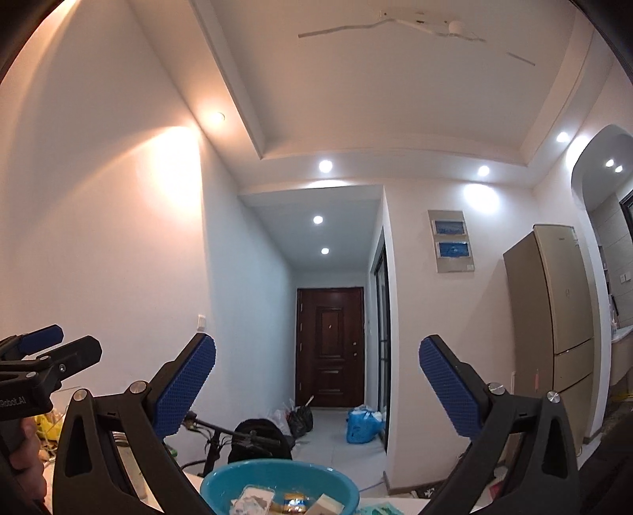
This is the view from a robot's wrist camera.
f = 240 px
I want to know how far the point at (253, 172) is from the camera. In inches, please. ~72.5 inches
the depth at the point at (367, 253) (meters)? ~3.432 meters
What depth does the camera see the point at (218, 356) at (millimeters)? ~1581 millimeters
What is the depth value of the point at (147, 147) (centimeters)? ~88.2 centimeters
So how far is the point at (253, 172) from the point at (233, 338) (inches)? ~53.7 inches
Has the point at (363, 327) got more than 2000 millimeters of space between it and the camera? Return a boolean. True
